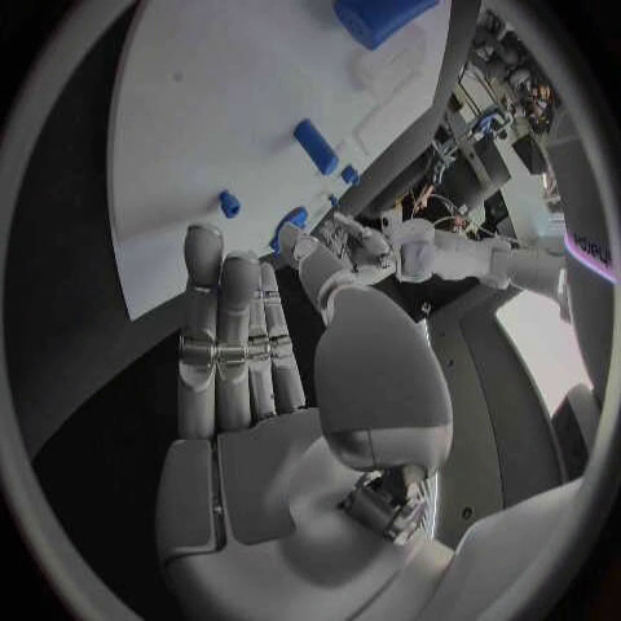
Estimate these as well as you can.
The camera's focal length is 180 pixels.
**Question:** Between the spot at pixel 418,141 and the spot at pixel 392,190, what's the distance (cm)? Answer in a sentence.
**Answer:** A string stretched from the spot at pixel 418,141 to the spot at pixel 392,190 would measure 91.7 centimetres.

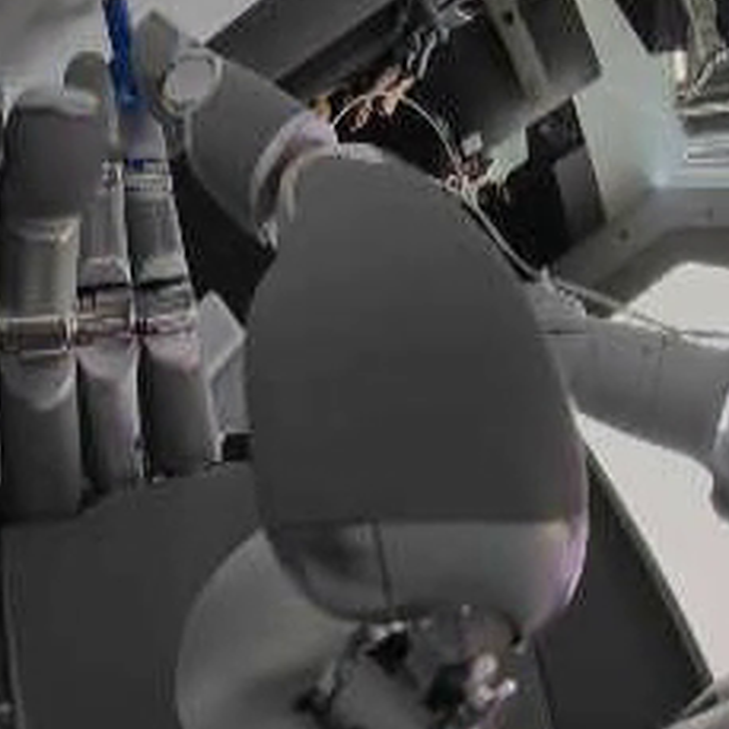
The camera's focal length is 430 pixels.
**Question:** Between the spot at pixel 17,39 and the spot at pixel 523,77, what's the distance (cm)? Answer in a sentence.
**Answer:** A string stretched from the spot at pixel 17,39 to the spot at pixel 523,77 would measure 136.5 centimetres.

